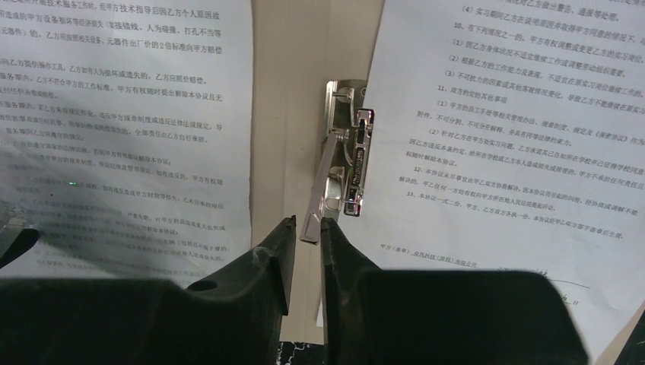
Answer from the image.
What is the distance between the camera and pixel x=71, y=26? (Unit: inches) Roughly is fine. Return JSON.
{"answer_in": 8}
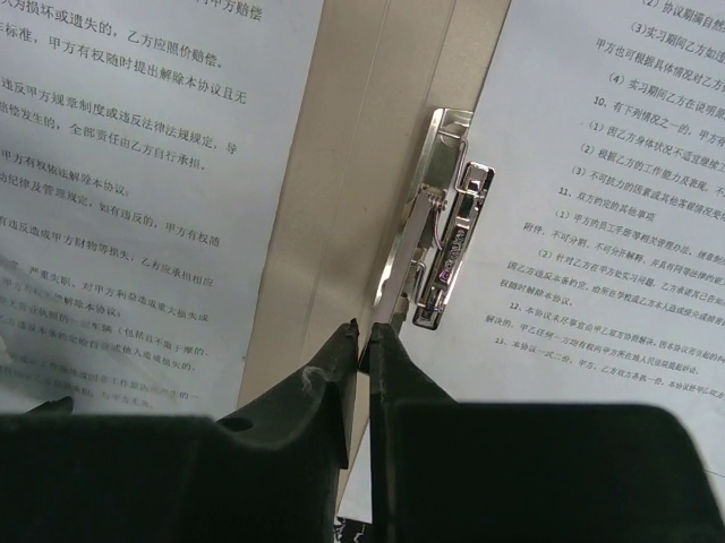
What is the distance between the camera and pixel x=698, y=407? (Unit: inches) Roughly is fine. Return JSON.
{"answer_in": 8}
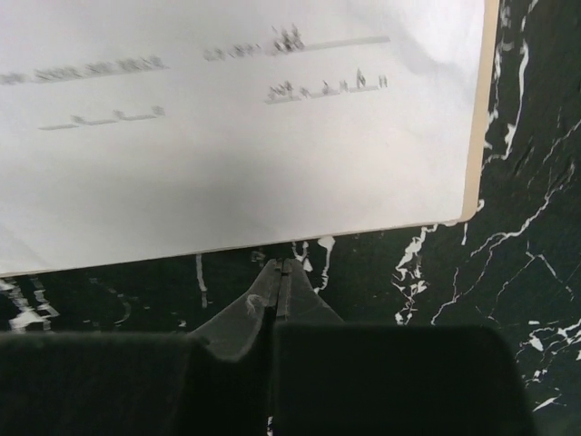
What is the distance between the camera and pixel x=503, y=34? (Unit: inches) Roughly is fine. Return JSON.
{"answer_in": 5}
